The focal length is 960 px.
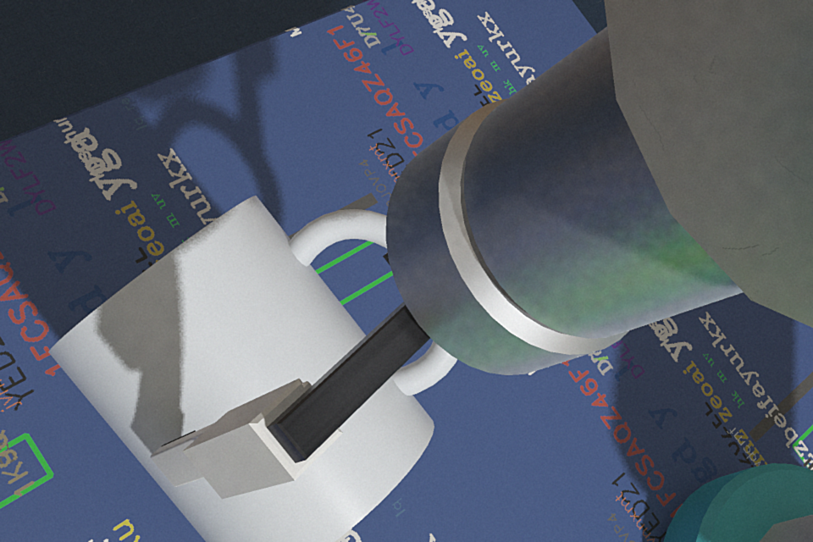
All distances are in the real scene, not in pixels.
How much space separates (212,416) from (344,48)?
28.4 centimetres

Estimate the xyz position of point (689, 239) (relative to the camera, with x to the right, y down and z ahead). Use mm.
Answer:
(44, -5, 148)

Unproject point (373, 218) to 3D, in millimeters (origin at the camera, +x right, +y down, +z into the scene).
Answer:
(-11, -17, 313)

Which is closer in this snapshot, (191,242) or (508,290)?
(508,290)

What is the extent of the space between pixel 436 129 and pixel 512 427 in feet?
0.54

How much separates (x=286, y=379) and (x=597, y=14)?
5.496ft

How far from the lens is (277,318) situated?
11.54 inches

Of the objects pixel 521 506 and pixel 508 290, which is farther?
pixel 521 506

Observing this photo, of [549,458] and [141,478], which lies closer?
[141,478]

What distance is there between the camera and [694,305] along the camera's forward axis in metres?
0.17

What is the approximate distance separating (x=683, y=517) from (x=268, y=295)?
0.895 ft

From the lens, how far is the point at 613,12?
13.4 centimetres

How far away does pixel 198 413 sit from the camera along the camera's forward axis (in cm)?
28.5

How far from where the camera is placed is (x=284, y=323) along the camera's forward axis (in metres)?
0.29

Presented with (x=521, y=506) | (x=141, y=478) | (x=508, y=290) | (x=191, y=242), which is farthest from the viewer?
(x=521, y=506)

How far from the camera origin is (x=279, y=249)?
0.31 m

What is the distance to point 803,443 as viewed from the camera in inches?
20.94

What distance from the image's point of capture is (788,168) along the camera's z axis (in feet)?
0.38

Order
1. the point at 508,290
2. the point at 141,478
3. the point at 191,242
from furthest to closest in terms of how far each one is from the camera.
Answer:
the point at 141,478, the point at 191,242, the point at 508,290

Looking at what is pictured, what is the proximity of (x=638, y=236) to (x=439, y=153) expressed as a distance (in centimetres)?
5.5

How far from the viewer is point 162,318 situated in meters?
0.28

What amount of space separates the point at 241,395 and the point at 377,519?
0.528 feet

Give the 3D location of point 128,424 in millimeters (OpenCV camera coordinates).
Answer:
(-85, 47, 295)
